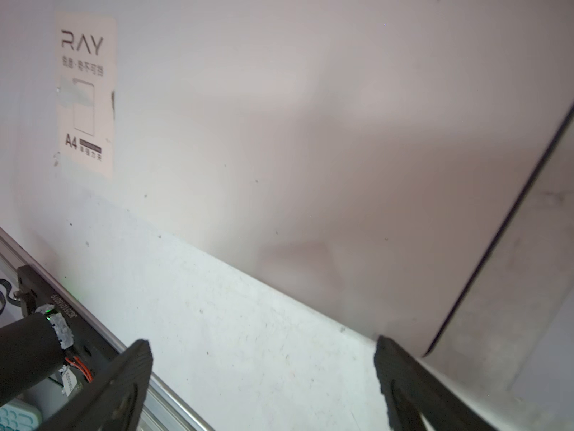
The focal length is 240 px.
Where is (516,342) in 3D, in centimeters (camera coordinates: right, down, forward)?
(7.7, 4.0, 9.2)

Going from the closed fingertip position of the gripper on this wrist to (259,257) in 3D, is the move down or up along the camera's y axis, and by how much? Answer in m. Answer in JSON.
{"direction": "up", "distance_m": 0.030}

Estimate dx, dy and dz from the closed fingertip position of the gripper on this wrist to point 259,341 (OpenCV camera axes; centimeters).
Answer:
(-0.5, 1.8, 4.5)

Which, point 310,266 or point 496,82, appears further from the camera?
point 310,266

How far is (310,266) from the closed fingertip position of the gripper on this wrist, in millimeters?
41

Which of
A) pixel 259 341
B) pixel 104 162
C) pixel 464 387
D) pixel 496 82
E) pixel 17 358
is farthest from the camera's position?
pixel 17 358

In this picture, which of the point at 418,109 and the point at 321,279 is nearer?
the point at 418,109

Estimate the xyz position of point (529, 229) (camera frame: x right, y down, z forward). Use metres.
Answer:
(0.075, 0.004, 0.084)

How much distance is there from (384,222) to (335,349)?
0.06 meters

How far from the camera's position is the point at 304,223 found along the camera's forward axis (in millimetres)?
111

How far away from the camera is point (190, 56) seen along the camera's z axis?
11.1 centimetres

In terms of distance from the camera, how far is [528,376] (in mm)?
92

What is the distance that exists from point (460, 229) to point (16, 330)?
35.2cm

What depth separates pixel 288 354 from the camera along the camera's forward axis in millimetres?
132

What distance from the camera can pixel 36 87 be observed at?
7.11 inches

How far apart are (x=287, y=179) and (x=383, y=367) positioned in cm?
7.8

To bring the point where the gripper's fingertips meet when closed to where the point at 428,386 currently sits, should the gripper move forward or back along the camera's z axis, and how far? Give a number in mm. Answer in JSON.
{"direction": "back", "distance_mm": 21}

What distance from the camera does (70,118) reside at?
0.17 meters

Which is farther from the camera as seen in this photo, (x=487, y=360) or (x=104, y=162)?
(x=104, y=162)

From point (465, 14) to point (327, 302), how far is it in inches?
4.23

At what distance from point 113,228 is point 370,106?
0.628 ft

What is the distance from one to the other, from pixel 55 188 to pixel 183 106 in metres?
0.18

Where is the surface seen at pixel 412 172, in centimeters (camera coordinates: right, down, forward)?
(4.4, -1.4, 9.2)

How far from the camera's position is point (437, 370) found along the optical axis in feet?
0.34

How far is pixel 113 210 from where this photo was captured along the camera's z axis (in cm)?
16.8

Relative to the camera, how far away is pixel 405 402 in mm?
86

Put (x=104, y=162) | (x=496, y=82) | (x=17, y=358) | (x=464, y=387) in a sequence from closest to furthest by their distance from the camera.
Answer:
1. (x=496, y=82)
2. (x=464, y=387)
3. (x=104, y=162)
4. (x=17, y=358)
